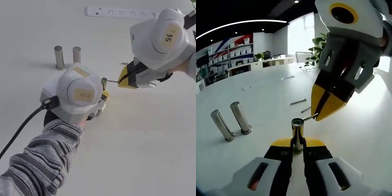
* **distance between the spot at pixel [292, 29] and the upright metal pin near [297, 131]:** 4.56 m
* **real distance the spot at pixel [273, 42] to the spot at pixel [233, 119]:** 5.88 m
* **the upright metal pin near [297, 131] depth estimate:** 0.09 m
